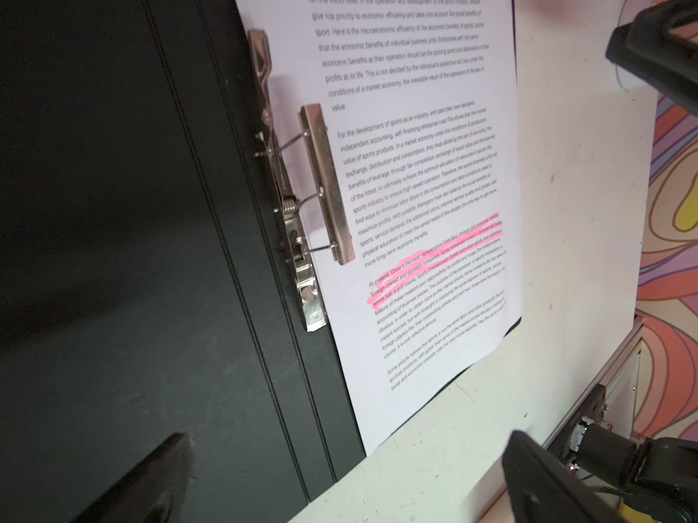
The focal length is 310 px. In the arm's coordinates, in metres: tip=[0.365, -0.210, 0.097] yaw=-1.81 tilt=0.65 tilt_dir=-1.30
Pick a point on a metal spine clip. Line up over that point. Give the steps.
Metal spine clip: at (298, 250)
Where the gripper would land: (248, 359)
Error right in the image ≈ 0.028 m
Error up in the image ≈ 0.051 m
Image right, in the arm's axes = (cos(yaw), sin(yaw)) = (cos(-1.81), sin(-1.81)) = (-0.237, -0.972)
Image up, in the arm's axes = (-sin(yaw), cos(yaw)) = (0.972, -0.237)
Move = error right · image right + error up · image up = 0.028 · (-0.237, -0.972) + 0.051 · (0.972, -0.237) = (0.043, -0.039) m
Target = tip + move = (0.365, -0.210) + (0.043, -0.039) = (0.408, -0.249) m
Distance to move = √(0.043² + (-0.039)²) = 0.058 m
Already lined up (within 0.02 m)? 0.058 ≥ 0.02, so no
